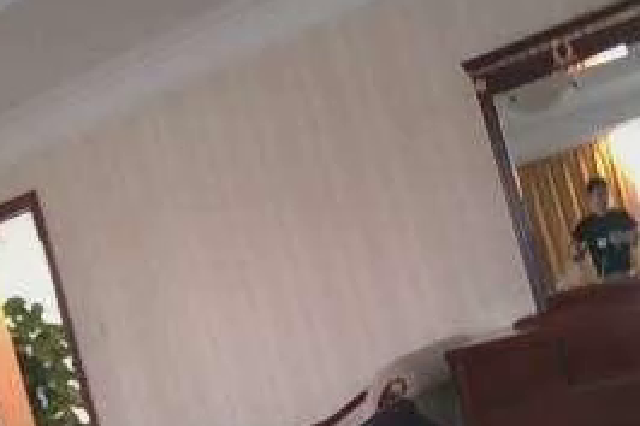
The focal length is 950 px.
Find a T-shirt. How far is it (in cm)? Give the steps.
Position in the image: (595, 232)
Endpoints: (605, 213), (605, 275)
Size in pixels = 275 − 213 = 62 px
Actual size ≈ 22.8 cm
Depth = focal length × actual size ÷ size in pixels = 950 × 22.8 ÷ 62 = 349.4 cm
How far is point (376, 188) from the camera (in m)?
3.865
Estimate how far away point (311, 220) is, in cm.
402.8
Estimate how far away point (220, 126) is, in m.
4.191
